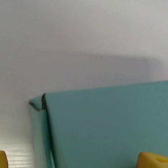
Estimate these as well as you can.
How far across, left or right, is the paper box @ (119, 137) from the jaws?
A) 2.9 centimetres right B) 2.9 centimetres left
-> A)
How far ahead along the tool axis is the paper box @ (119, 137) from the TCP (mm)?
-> 17 millimetres
